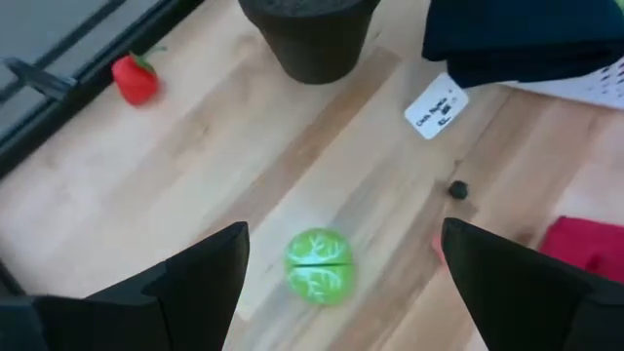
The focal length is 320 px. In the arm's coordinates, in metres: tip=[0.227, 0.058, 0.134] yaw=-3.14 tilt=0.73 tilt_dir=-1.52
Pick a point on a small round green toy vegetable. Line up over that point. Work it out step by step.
Small round green toy vegetable: at (319, 265)
Spot straight below the gripper: (337, 268)
Offset right in the picture ≈ -0.013 m
Offset up in the picture ≈ 0.002 m
Picture right, in the arm's axes = (cos(yaw), sin(yaw)) = (cos(-3.14), sin(-3.14)) = (-1.000, -0.002)
Picture up, in the arm's axes = (-sin(yaw), cos(yaw)) = (0.002, -1.000)
Move = offset right * picture right + offset up * picture up = -0.013 * (-1.000, -0.002) + 0.002 * (0.002, -1.000) = (0.013, -0.002) m
Target = tip + move = (0.227, 0.058) + (0.013, -0.002) = (0.240, 0.056) m
Length of the move = sqrt(0.013^2 + (-0.002)^2) = 0.013 m
Lined up already (within 0.02 m)? 0.013 < 0.02, so yes
